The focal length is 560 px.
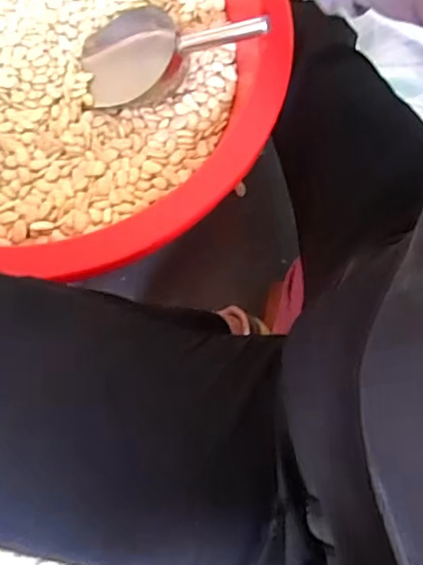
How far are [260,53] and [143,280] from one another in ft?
1.065

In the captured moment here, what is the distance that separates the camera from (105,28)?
67.6 cm

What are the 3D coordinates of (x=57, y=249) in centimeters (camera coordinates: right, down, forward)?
(-14.5, -3.2, 51.7)

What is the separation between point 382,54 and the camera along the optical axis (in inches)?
34.10

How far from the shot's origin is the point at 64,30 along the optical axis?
0.696 m

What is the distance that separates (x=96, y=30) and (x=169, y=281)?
35.1 centimetres

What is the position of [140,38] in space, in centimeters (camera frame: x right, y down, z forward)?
(-9.0, -31.0, 66.9)

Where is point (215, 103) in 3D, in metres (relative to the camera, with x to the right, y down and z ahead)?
(0.005, -0.217, 0.648)

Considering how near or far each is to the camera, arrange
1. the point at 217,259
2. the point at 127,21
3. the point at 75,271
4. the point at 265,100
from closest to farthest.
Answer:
1. the point at 75,271
2. the point at 265,100
3. the point at 127,21
4. the point at 217,259

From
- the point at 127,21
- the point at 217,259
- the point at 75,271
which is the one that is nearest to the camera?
the point at 75,271

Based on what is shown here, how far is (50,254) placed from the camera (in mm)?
513

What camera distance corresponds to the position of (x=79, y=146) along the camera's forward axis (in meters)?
0.649

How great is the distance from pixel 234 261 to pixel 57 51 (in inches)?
14.44

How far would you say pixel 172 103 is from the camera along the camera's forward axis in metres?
0.656

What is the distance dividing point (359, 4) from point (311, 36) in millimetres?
78

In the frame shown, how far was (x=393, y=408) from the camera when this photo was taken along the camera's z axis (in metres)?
0.213

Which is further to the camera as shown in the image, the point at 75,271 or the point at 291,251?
the point at 291,251

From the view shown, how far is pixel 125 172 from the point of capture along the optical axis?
0.631 meters

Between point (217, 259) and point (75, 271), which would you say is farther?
point (217, 259)

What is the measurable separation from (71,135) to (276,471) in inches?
17.70

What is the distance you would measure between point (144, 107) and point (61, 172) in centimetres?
12.9

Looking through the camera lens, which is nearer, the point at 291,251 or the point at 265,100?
the point at 265,100

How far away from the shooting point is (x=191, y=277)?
2.493ft
